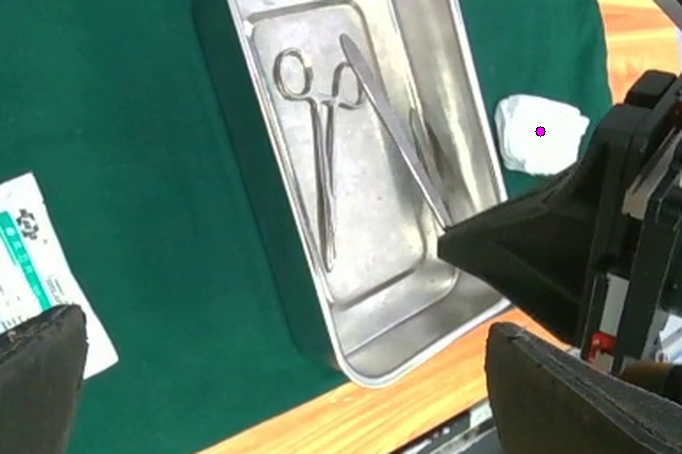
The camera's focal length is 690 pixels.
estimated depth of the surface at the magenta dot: 19 inches
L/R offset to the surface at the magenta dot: Right by 7 inches
